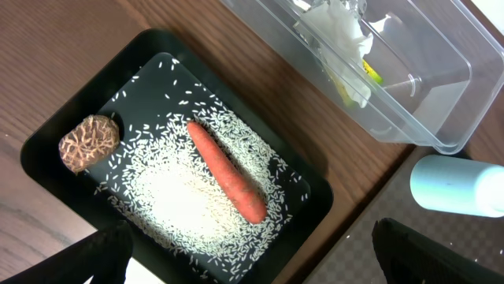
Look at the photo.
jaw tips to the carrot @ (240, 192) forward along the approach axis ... 15.4 centimeters
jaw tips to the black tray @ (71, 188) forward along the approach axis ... 14.6 centimeters
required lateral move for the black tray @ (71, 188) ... Left
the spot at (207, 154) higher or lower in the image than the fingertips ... Higher
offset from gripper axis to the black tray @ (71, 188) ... Left 19.0 centimeters, then down 8.7 centimeters
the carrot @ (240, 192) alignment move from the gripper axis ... Left 1.3 centimeters, then down 9.8 centimeters
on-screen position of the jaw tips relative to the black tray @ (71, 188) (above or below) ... Below
